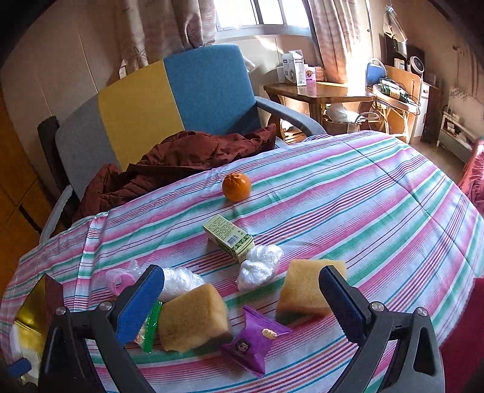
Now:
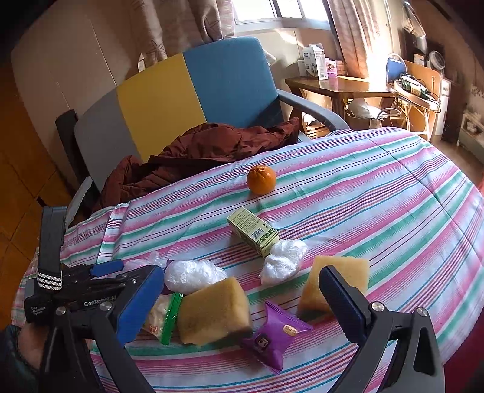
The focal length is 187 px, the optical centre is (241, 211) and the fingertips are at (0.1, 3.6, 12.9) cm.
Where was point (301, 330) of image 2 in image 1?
[280, 333]
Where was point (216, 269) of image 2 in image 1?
[193, 276]
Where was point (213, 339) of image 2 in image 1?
[194, 346]
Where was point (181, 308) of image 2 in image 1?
[161, 316]
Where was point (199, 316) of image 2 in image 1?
[179, 324]
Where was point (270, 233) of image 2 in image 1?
[245, 239]
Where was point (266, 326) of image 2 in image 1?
[246, 330]
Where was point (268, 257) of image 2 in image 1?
[243, 263]
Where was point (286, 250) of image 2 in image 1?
[261, 255]
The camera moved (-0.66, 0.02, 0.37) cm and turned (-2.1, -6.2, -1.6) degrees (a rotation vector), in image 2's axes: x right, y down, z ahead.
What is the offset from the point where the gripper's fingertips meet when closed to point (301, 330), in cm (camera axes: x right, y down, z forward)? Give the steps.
Same point in image 1: (280, 333)
Lens distortion: too large to triangulate
Depth ≈ 14.5 cm
Right of the camera ≈ 5.8 cm
Down from the camera ≈ 11.3 cm
Offset = (right, down, depth) − fingertips = (5.8, 11.3, 14.5) − (0.1, 3.6, 12.9) = (5.7, 7.7, 1.6) cm
Between the fingers? no
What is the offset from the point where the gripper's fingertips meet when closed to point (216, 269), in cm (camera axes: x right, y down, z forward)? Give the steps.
Same point in image 1: (193, 276)
Lens distortion: small
Corrected for the turn = (193, 276) rotated by (2.1, 6.2, 1.6) degrees = (213, 266)
Shift in x = 213 − 216 = -3 px, too small to triangulate
Depth ≈ 20.5 cm
Right of the camera ≈ -2.8 cm
Down from the camera ≈ 6.6 cm
Offset = (right, down, depth) − fingertips = (-2.8, 6.6, 20.5) − (0.1, 3.6, 12.9) = (-2.9, 3.0, 7.6) cm
Between the fingers? no
